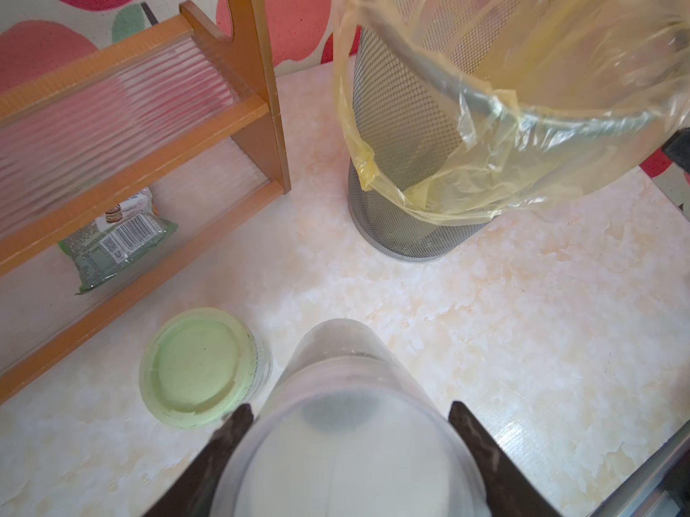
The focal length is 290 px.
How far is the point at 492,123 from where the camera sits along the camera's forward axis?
0.470ft

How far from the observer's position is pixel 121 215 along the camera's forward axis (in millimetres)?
344

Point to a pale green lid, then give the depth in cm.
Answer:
[197, 367], 21.9 cm

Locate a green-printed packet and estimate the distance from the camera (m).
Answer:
(117,241), 0.335 m

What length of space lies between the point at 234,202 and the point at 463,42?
0.337 metres

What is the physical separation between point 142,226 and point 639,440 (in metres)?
0.644

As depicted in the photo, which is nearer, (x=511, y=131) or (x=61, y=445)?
(x=511, y=131)

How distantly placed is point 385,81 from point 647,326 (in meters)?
0.499

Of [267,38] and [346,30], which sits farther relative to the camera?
[267,38]

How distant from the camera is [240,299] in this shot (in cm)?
36.8

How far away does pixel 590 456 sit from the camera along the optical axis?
1.119ft

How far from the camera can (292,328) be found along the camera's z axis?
0.363 m

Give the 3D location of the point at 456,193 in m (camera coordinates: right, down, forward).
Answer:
(0.076, -0.041, 0.194)

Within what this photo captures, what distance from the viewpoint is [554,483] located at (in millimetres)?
329

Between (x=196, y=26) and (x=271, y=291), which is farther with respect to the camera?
(x=271, y=291)

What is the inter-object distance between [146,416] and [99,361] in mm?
81

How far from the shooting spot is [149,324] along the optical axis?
348 mm

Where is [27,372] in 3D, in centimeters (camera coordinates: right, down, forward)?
(-32.5, 11.0, 30.5)

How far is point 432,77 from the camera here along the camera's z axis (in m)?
0.145
